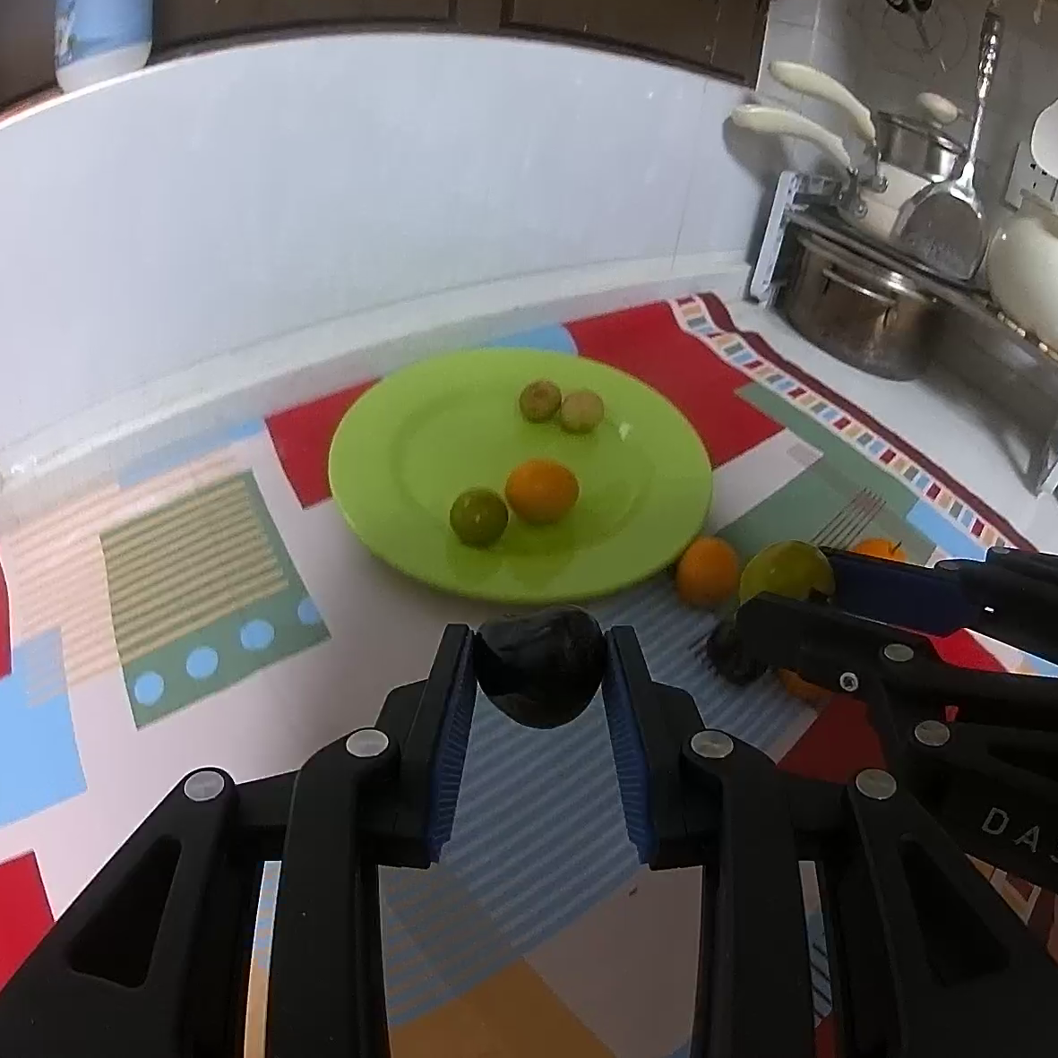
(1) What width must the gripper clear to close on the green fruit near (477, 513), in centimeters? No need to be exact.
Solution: That'd be about 3 centimeters.
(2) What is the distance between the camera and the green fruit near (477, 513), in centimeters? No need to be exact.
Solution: Roughly 26 centimeters.
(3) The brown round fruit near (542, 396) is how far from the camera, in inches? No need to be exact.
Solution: The brown round fruit near (542, 396) sits about 13 inches away.
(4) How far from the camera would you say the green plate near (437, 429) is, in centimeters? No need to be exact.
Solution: Depth: 34 centimeters.
